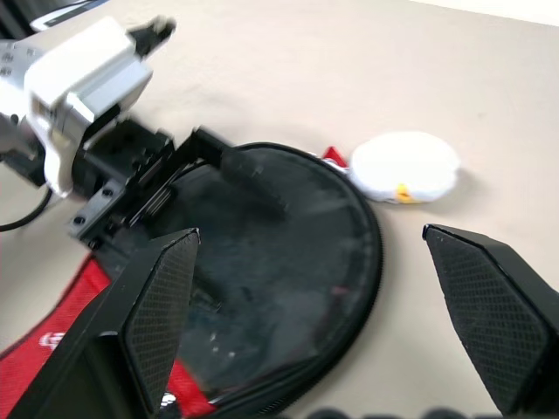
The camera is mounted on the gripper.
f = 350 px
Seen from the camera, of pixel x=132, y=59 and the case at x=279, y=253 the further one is the case at x=279, y=253.
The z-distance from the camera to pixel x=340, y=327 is 180 mm.
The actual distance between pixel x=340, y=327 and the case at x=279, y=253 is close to 58 mm.
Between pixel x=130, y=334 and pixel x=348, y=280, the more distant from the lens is pixel x=348, y=280.
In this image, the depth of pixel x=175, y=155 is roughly 207 mm.
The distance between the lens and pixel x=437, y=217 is 223 mm.
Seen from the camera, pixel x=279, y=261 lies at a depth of 211 mm.
